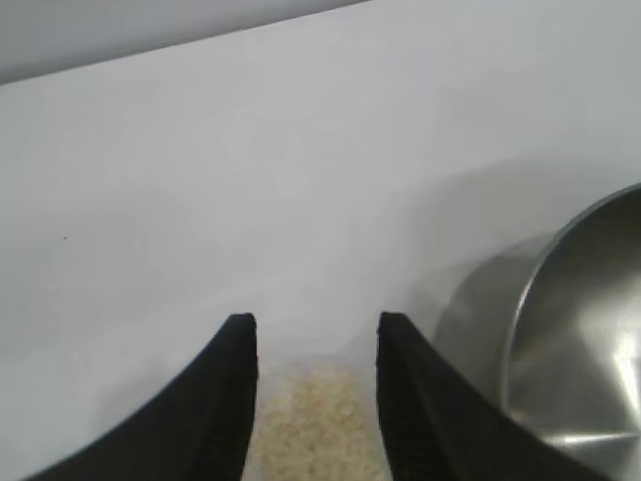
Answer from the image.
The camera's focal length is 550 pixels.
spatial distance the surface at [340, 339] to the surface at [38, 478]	24.6 centimeters.
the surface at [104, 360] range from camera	29.2 centimeters.
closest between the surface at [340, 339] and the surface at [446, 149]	The surface at [340, 339].
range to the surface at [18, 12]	32.0 centimeters.
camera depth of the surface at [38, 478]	6.4 centimeters.
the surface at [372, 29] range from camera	37.8 centimeters.
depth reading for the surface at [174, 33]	36.8 centimeters.
